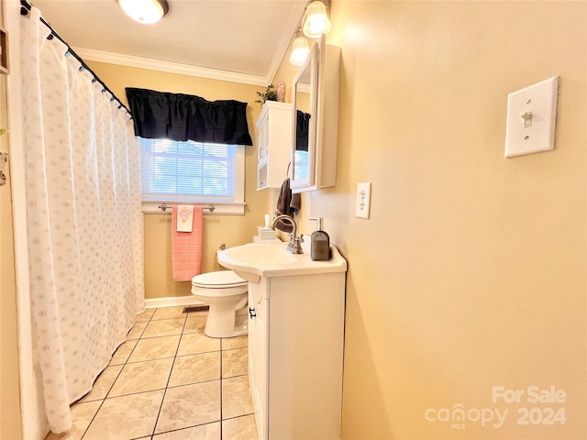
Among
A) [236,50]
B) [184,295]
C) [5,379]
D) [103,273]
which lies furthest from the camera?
[184,295]

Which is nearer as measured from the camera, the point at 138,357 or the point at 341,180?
the point at 341,180

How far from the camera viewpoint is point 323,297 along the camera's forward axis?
1.05 m

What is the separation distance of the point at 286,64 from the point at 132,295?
93.4 inches

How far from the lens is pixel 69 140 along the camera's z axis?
3.95 ft

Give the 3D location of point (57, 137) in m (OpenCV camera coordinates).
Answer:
(-1.12, -0.39, 1.16)

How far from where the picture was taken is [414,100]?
705mm

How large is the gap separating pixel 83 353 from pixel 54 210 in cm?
77

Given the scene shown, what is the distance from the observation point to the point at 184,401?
4.44 ft

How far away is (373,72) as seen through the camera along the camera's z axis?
882mm

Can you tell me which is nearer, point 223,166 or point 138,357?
point 138,357

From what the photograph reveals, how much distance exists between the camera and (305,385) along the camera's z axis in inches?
41.0

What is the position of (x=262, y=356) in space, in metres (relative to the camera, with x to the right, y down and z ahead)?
(-0.13, 0.58, 1.04)

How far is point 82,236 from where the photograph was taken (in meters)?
1.37

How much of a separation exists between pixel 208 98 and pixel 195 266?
1697mm

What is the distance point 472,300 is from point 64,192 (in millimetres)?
1664

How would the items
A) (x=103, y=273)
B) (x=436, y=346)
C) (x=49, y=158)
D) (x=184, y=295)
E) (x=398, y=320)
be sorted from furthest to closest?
1. (x=184, y=295)
2. (x=103, y=273)
3. (x=49, y=158)
4. (x=398, y=320)
5. (x=436, y=346)

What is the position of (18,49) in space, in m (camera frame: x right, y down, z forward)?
(-1.10, -0.68, 0.98)

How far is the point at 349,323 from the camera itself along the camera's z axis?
1.04 metres

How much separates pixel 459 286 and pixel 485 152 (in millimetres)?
302

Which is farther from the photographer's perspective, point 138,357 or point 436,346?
point 138,357

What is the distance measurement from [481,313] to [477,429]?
254 millimetres

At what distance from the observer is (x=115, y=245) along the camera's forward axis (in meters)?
1.82
